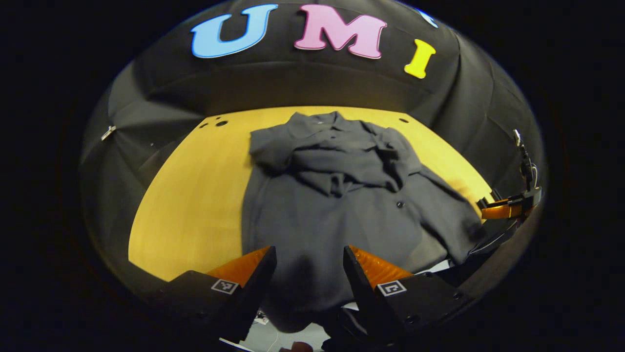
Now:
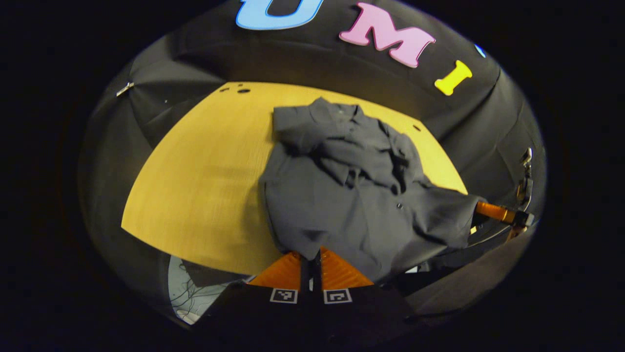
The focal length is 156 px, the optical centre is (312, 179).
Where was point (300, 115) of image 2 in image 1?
[276, 134]
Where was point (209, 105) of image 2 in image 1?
[191, 143]
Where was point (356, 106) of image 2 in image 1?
[335, 113]
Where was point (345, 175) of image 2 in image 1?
[328, 184]
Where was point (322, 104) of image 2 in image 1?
[298, 119]
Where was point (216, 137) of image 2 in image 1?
[198, 171]
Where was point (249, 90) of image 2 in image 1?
[226, 121]
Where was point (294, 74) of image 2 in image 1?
[265, 96]
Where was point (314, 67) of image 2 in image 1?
[282, 85]
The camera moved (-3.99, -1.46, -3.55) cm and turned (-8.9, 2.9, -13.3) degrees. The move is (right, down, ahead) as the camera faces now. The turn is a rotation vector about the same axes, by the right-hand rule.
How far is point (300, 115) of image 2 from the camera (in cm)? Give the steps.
In image 1: (276, 134)
Lens distortion: too large to triangulate
Estimated depth ≈ 42.2 cm
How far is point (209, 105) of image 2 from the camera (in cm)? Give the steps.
In image 1: (191, 143)
Lens distortion: too large to triangulate
Estimated depth ≈ 39.9 cm
